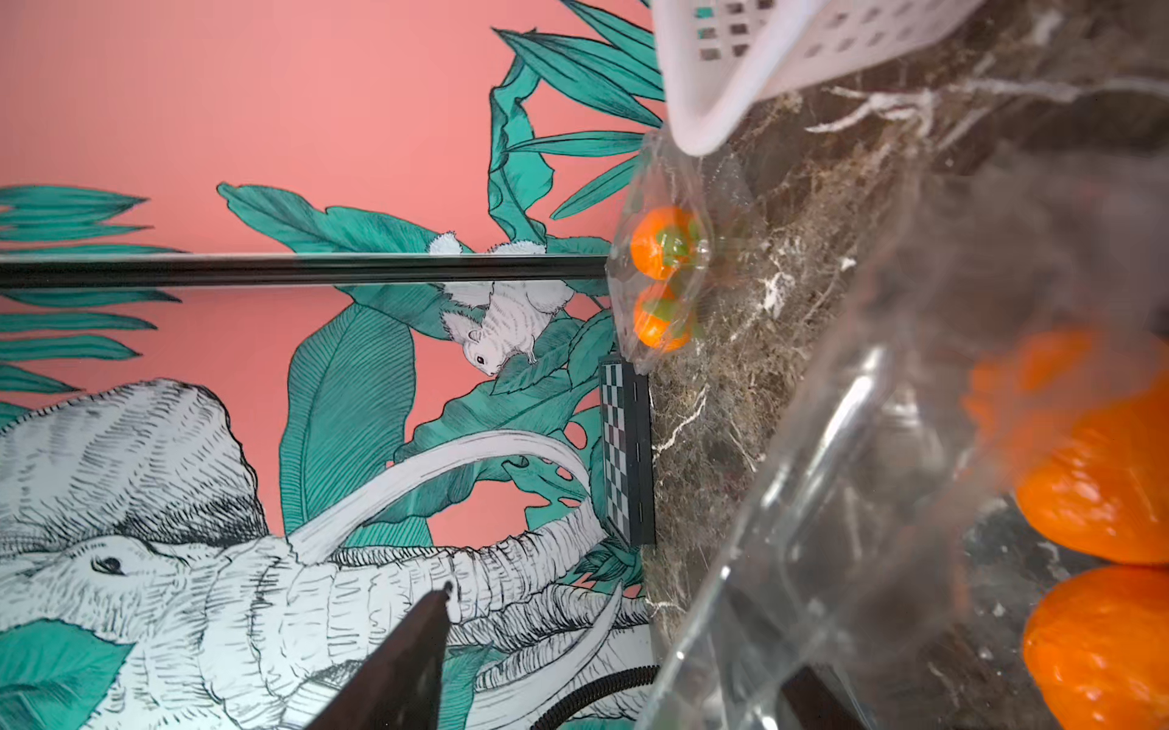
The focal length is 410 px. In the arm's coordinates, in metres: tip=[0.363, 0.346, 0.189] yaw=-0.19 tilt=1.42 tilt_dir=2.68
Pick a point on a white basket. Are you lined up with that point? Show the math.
White basket: pixel (724, 56)
Where the gripper would land if it went straight down: (1075, 554)
Gap right in the picture ≈ -0.110 m
Gap up in the picture ≈ 0.165 m
Picture right, in the arm's axes = (cos(yaw), sin(yaw)) = (cos(-0.19), sin(-0.19)) = (0.982, -0.189)
Picture up, in the arm's axes = (-sin(yaw), cos(yaw)) = (0.189, 0.982)
Move = gap right × picture right + gap up × picture up = -0.110 × (0.982, -0.189) + 0.165 × (0.189, 0.982) = (-0.077, 0.183) m
Target = tip + move = (0.363, 0.346) + (-0.077, 0.183) = (0.286, 0.529) m
Length of the move = √((-0.077)² + 0.183²) = 0.199 m
Lined up (within 0.02 m)? 0.199 ≥ 0.02, so no
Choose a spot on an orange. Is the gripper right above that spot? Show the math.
Orange: pixel (667, 229)
Where the gripper would land if it went straight down: (1075, 554)
Gap right in the picture ≈ -0.245 m
Gap up in the picture ≈ 0.113 m
Picture right, in the arm's axes = (cos(yaw), sin(yaw)) = (cos(-0.19), sin(-0.19)) = (0.982, -0.189)
Picture up, in the arm's axes = (-sin(yaw), cos(yaw)) = (0.189, 0.982)
Move = gap right × picture right + gap up × picture up = -0.245 × (0.982, -0.189) + 0.113 × (0.189, 0.982) = (-0.219, 0.157) m
Target = tip + move = (0.363, 0.346) + (-0.219, 0.157) = (0.144, 0.503) m
Length of the move = √((-0.219)² + 0.157²) = 0.269 m
Lined up (within 0.02 m)? 0.269 ≥ 0.02, so no
